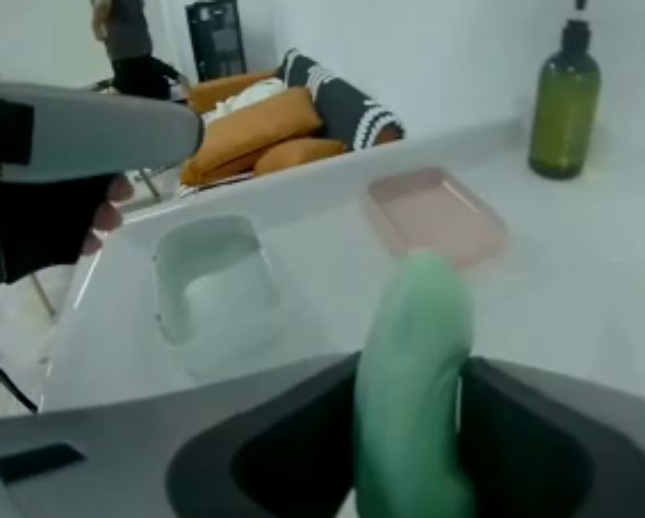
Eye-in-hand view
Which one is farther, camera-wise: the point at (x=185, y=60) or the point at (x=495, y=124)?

The point at (x=185, y=60).

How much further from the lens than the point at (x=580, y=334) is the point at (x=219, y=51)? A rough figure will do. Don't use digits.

Two hundred fifty-one centimetres.

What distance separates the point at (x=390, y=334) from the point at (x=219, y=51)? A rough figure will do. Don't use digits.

Three hundred twenty-seven centimetres.

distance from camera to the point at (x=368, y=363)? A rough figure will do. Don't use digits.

Eleven centimetres.

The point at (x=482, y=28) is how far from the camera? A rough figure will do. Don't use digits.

Thirty-eight centimetres.

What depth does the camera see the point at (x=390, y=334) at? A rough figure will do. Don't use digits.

Eleven centimetres.

